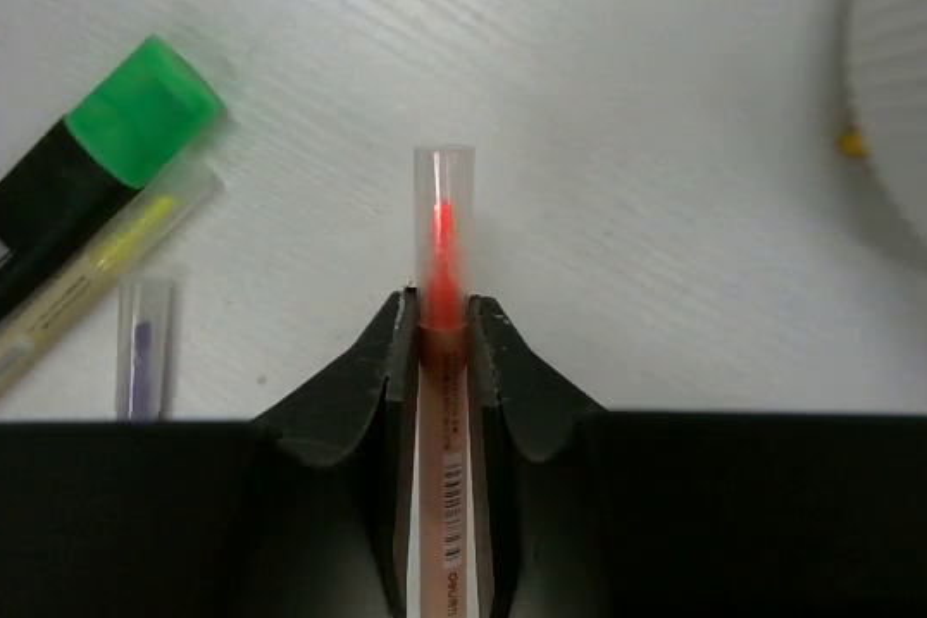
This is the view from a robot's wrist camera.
Question: How far from the green cap seen at (147, 111) is the orange pen seen at (441, 167)? Measure in cm.
Answer: 8.1 cm.

Question: Need the closer of the orange pen and the green cap to the camera.
Answer: The orange pen.

Question: Do you know how wide the green cap is? Measure in cm.
Answer: 3.4 cm.

